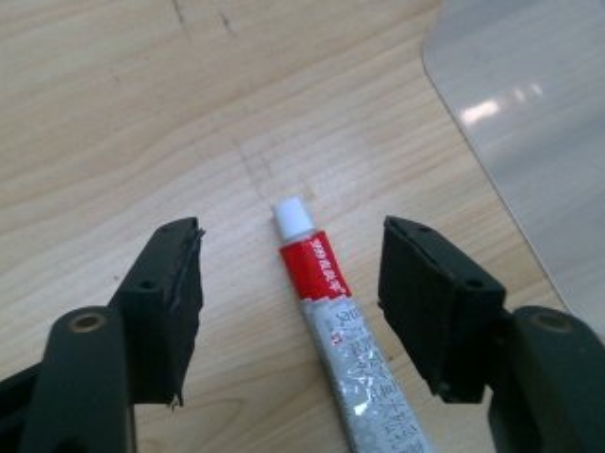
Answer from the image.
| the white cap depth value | 18 centimeters |
